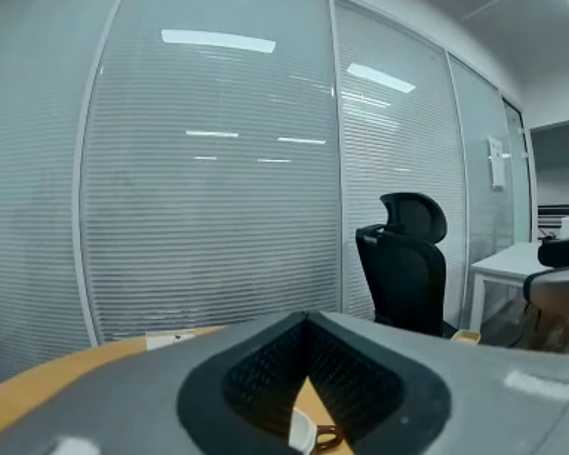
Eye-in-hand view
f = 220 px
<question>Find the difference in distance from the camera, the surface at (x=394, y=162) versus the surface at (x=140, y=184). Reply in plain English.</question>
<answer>Behind the surface at (x=140, y=184), at a greater camera distance, sits the surface at (x=394, y=162), by 32.2 centimetres.</answer>
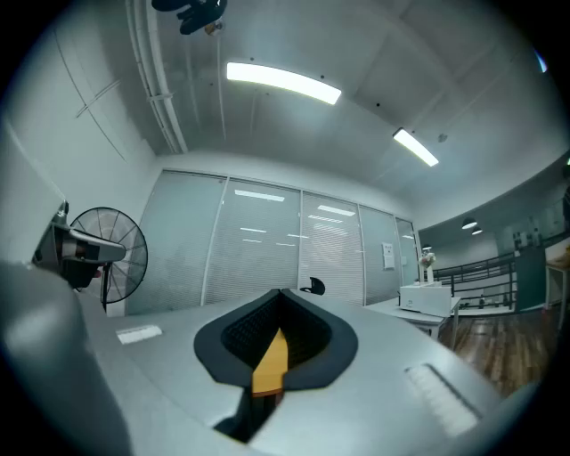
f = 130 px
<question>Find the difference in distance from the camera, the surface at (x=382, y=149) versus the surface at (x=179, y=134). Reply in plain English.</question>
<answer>Behind the surface at (x=179, y=134), at a greater camera distance, sits the surface at (x=382, y=149), by 73.1 centimetres.</answer>
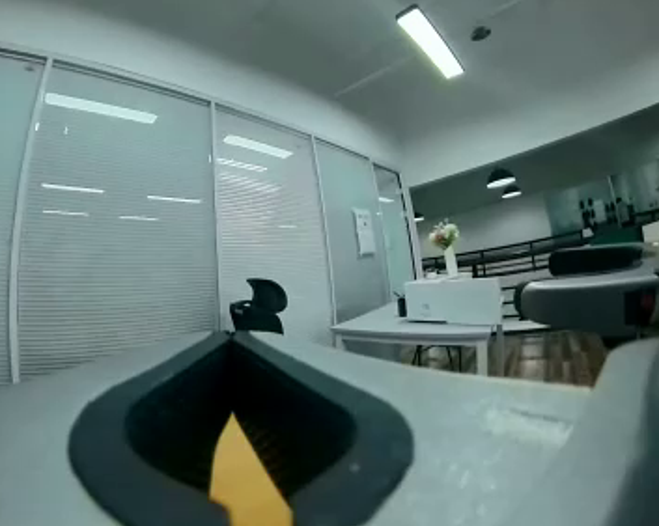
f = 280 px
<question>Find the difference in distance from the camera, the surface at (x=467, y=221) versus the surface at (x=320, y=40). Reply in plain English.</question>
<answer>Behind the surface at (x=320, y=40), at a greater camera distance, sits the surface at (x=467, y=221), by 262.1 centimetres.</answer>
